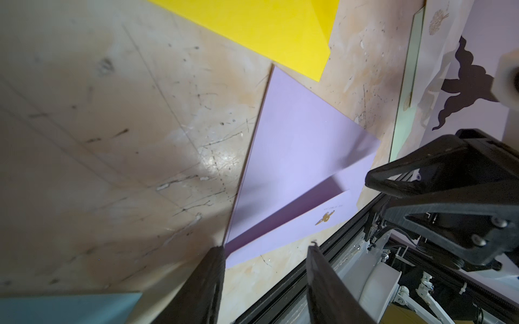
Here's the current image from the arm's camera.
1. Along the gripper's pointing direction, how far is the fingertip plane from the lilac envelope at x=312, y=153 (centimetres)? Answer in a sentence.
The remaining forward travel before the fingers are even with the lilac envelope at x=312, y=153 is 6 cm.
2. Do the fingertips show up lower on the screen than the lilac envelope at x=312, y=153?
Yes.
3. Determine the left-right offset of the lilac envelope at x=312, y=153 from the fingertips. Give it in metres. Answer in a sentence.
To line the gripper up with the lilac envelope at x=312, y=153, it needs to move 0.04 m right.
